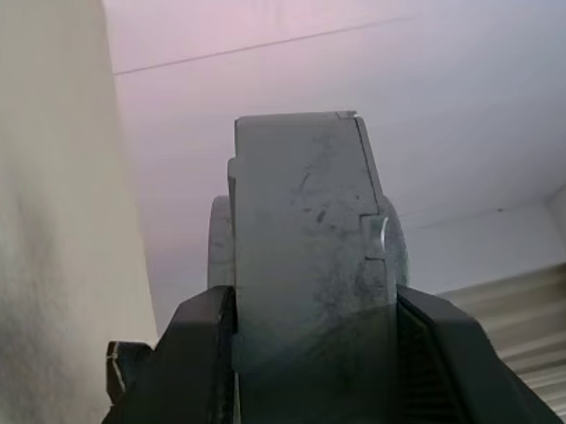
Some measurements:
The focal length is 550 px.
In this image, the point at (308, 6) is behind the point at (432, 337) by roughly 865 millimetres.
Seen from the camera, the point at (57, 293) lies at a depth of 303 millimetres.
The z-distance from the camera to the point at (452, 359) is 71 millimetres.
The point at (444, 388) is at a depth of 69 millimetres.
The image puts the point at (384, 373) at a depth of 87 millimetres.
